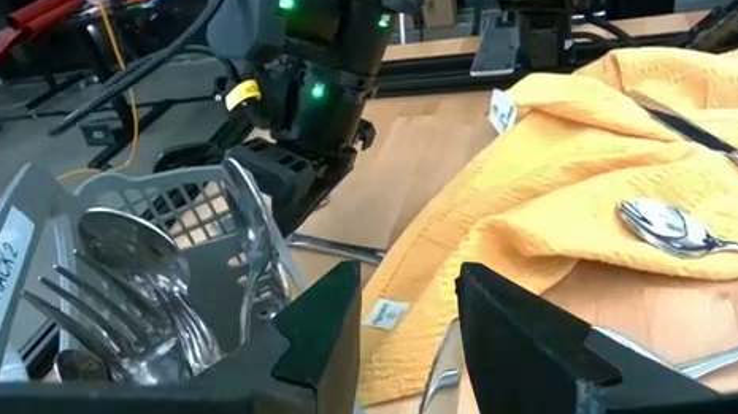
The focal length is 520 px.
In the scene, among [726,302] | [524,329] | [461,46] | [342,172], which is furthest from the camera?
[461,46]

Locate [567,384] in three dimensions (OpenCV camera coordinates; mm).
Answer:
(23, 20, 60)

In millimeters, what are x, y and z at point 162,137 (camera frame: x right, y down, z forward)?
(-1176, -398, 2863)

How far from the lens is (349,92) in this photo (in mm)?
365

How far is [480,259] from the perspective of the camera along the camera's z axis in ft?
1.12

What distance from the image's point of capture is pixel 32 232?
0.620 ft

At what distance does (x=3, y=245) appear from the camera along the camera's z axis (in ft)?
0.56

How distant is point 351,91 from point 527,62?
317mm

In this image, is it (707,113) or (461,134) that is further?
(461,134)

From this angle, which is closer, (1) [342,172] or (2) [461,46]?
(1) [342,172]

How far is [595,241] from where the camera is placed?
1.166 ft

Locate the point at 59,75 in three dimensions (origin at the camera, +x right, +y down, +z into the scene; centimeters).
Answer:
(-232.7, -99.0, 372.0)

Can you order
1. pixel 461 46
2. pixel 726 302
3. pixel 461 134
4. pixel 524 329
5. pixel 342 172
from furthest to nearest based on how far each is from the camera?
pixel 461 46
pixel 461 134
pixel 342 172
pixel 726 302
pixel 524 329

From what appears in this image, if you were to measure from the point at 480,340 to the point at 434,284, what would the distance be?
246 mm

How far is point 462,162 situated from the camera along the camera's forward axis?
1.668 feet

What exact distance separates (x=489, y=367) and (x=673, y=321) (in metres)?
0.29

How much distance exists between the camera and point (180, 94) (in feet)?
10.68

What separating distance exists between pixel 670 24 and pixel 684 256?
0.41 meters

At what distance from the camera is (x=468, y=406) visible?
0.30m

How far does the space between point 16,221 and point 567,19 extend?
54.3 centimetres

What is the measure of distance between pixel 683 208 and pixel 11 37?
105.40 inches

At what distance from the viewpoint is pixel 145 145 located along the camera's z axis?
2.84m

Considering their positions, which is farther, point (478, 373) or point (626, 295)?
point (626, 295)
